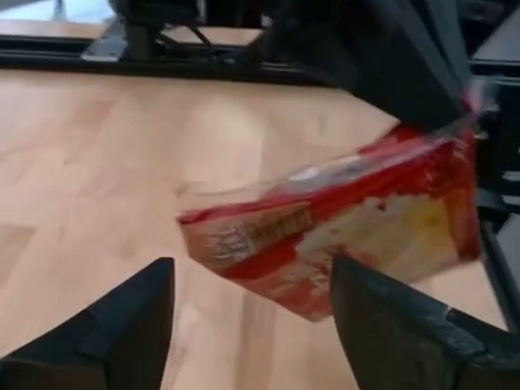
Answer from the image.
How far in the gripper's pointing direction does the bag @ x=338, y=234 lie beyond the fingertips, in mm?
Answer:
47 millimeters.
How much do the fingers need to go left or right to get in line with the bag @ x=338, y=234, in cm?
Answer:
Right by 3.7 centimeters.
